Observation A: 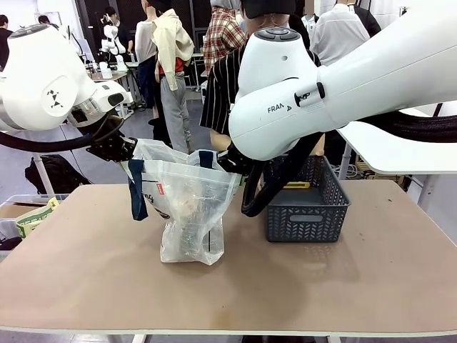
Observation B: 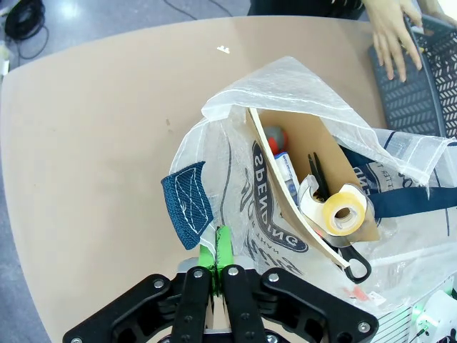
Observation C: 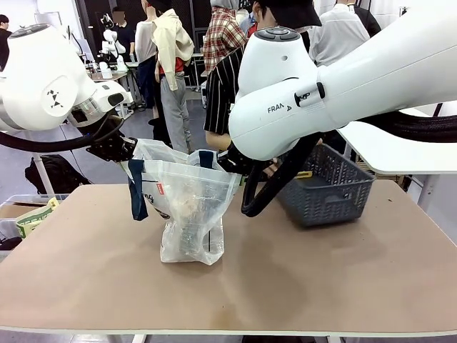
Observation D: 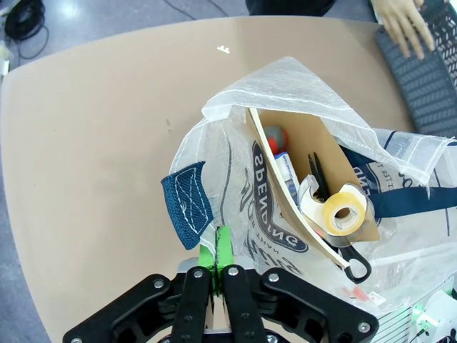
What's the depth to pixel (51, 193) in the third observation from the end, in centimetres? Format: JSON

{"value_cm": 34.4}

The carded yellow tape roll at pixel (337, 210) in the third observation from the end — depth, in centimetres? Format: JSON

{"value_cm": 24.1}

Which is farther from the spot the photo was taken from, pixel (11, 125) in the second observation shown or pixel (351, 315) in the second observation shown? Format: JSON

{"value": "pixel (11, 125) in the second observation shown"}

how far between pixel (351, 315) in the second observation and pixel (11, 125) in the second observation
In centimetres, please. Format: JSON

{"value_cm": 51.1}

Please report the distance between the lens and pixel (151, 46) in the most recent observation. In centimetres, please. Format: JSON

{"value_cm": 36.8}

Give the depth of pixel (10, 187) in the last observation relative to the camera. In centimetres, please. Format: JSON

{"value_cm": 33.1}

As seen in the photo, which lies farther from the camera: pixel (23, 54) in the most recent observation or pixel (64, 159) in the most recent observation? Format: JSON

{"value": "pixel (23, 54) in the most recent observation"}

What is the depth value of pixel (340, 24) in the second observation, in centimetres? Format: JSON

{"value_cm": 41.0}

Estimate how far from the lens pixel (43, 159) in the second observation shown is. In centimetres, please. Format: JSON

{"value_cm": 34.2}

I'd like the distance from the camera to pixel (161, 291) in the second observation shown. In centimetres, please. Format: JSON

{"value_cm": 9.5}

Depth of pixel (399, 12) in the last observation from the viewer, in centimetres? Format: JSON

{"value_cm": 29.8}

